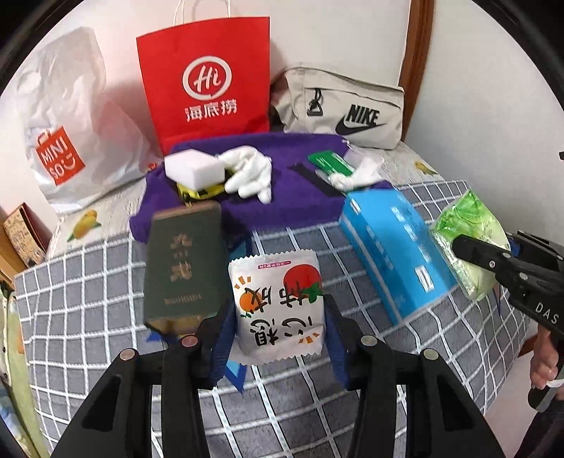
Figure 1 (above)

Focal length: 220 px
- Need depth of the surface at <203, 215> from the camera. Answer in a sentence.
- I'd say 20.4 centimeters.
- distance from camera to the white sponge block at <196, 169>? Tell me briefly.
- 23.6 centimeters.
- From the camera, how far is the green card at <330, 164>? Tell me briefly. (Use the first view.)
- Approximately 35.4 centimeters.
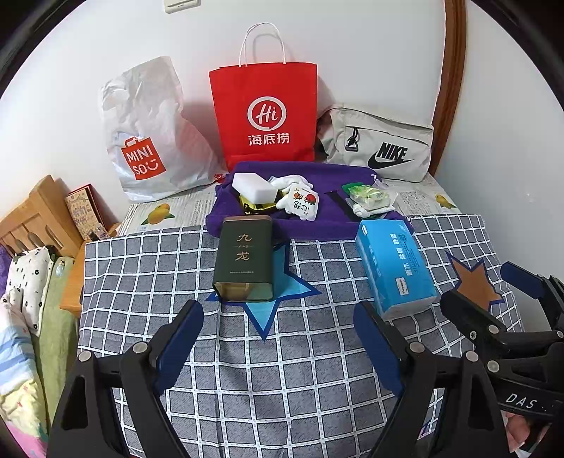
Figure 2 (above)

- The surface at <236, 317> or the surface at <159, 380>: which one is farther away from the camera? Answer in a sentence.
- The surface at <236, 317> is further away.
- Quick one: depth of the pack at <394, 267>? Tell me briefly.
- Looks like 27.7 centimeters.
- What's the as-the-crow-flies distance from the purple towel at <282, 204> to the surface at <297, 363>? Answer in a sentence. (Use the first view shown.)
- The distance is about 17.3 centimeters.
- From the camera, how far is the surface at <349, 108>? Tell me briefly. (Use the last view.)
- Looks like 42.9 centimeters.
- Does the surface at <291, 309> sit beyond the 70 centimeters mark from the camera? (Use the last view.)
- no
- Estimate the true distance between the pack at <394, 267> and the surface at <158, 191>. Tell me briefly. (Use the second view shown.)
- roughly 50.6 centimeters
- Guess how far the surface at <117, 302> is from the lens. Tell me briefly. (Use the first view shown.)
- 19.6 centimeters.
